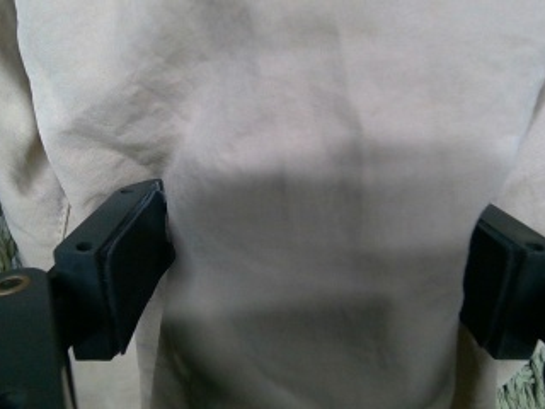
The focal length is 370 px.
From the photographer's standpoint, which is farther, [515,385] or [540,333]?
[515,385]

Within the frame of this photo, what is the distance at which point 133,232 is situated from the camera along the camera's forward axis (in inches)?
3.11

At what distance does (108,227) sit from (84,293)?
0.014m

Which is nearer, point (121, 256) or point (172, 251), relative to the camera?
point (121, 256)

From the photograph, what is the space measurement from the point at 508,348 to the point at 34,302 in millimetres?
90

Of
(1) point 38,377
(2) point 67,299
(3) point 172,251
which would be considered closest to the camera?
(1) point 38,377

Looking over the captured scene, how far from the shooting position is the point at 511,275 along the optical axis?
0.073m

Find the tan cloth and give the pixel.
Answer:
(290,171)

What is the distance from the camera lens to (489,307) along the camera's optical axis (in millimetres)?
76

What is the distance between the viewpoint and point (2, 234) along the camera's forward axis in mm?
101

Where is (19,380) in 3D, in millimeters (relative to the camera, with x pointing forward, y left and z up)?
(49, 34, -24)

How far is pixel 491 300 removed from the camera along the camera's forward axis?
0.249 feet

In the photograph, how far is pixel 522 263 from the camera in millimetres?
71

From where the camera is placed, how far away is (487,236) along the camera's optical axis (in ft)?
0.255

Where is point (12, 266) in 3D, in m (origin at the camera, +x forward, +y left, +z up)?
(0.106, 0.076, -0.018)

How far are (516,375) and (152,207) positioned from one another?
13.9 cm

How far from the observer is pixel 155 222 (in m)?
0.090
